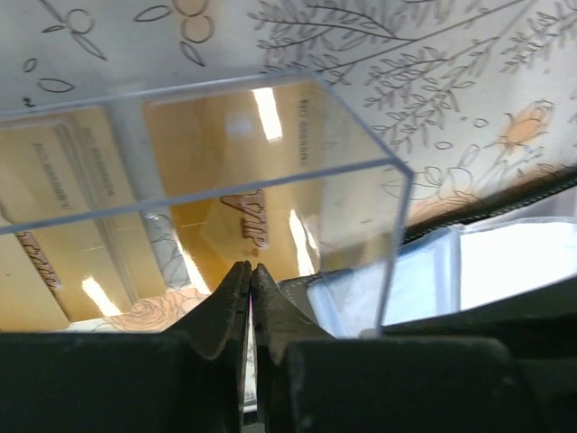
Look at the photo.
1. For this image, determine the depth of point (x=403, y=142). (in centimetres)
15 centimetres
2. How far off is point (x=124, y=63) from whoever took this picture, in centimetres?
11 centimetres
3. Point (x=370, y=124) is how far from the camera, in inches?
6 inches
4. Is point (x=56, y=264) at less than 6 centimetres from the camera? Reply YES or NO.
NO
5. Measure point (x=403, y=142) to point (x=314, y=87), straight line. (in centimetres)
5 centimetres
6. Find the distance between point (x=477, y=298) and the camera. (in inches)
9 inches
